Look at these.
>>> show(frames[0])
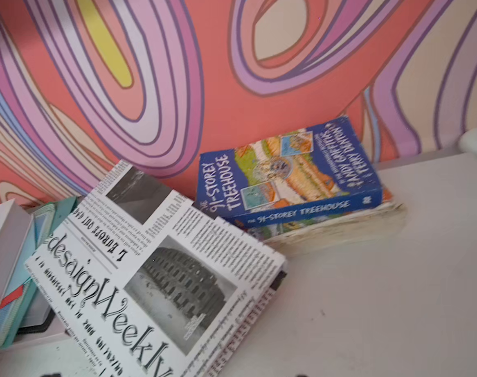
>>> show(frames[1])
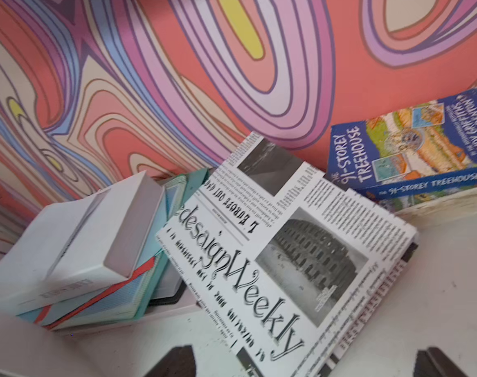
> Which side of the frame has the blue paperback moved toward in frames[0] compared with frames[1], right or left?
left
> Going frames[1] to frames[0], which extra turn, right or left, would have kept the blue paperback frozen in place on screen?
left
